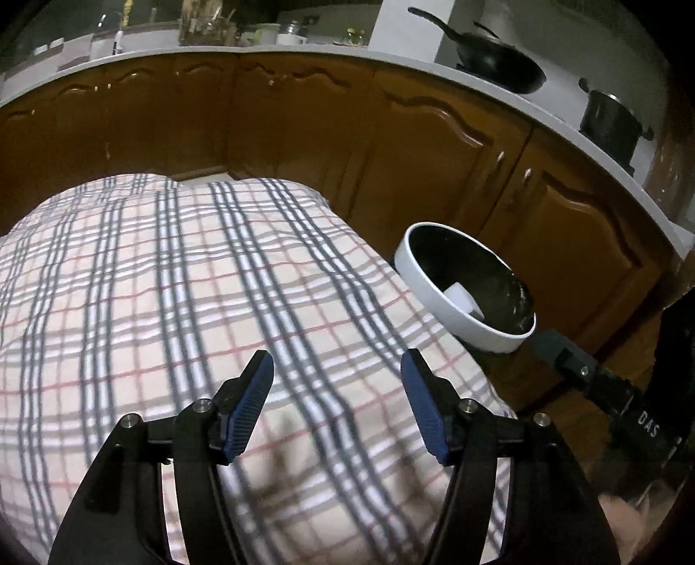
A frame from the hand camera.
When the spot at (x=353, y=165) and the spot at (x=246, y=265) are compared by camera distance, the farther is the spot at (x=353, y=165).
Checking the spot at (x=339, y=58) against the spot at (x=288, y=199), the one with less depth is the spot at (x=288, y=199).
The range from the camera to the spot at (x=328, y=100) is 72.3 cm.
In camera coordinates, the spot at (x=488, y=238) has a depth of 55.8 cm.
